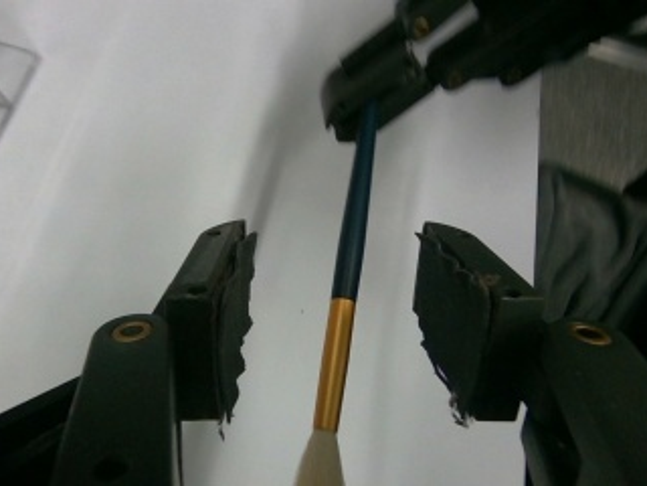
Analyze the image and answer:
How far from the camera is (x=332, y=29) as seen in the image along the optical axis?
297mm

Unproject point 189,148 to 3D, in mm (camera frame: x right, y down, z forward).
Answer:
(-80, -56, 255)

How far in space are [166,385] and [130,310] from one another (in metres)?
0.183

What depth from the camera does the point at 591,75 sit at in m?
1.135

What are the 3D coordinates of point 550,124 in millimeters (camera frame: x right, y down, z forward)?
(535, -280, 1071)

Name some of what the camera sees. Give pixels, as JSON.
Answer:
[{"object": "paintbrush", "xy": [352, 233]}]

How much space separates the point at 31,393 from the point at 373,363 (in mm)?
172

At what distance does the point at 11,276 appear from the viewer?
0.715ft

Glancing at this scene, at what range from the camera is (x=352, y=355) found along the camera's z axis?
234 millimetres

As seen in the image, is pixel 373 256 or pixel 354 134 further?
pixel 373 256

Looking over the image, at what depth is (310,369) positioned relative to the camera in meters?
0.228

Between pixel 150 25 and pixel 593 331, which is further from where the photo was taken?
pixel 150 25

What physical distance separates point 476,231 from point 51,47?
284 mm

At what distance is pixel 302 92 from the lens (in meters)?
0.278

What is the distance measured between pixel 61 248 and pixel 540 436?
0.775 ft

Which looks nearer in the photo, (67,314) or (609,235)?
(67,314)

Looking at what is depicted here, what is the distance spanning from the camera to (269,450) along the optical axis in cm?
21.4

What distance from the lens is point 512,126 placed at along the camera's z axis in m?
0.296
